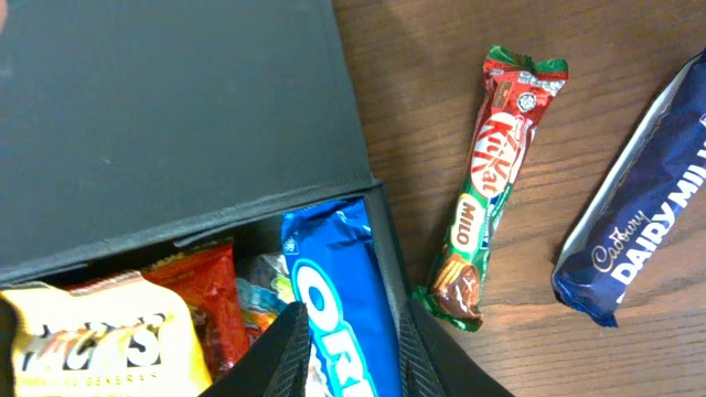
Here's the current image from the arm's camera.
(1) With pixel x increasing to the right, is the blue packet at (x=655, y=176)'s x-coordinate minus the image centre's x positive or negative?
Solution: Positive.
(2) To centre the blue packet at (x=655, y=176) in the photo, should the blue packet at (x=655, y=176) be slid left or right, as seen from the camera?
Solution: Left.
